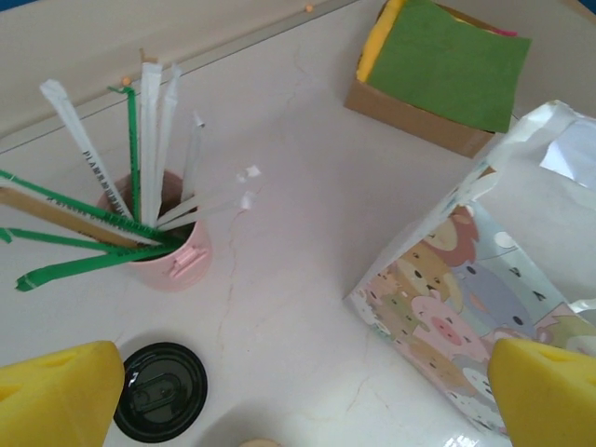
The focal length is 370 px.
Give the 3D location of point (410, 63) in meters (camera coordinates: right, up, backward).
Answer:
(0.160, 0.228, -0.522)

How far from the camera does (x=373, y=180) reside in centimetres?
49.9

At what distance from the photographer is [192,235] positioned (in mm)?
322

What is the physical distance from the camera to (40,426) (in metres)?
0.067

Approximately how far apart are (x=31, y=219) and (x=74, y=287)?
0.101 m

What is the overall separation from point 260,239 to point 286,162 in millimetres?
116

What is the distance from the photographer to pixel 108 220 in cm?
32.1

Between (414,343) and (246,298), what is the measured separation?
0.618ft

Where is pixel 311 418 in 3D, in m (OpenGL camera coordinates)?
(0.013, -0.205, -0.381)

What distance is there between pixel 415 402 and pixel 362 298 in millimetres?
138

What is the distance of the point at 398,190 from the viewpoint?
498 mm

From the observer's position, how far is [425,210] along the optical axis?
0.491 m

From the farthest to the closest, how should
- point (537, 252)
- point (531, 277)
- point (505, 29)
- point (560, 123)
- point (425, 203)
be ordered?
point (505, 29) → point (425, 203) → point (537, 252) → point (560, 123) → point (531, 277)

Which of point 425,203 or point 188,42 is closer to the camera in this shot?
point 425,203

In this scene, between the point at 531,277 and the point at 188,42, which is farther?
the point at 188,42

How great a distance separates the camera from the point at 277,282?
0.431m

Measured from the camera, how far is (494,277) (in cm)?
20.1

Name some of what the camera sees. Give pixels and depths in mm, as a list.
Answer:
- pink cup [175,259]: 324 mm
- loose black lid [160,391]: 366 mm
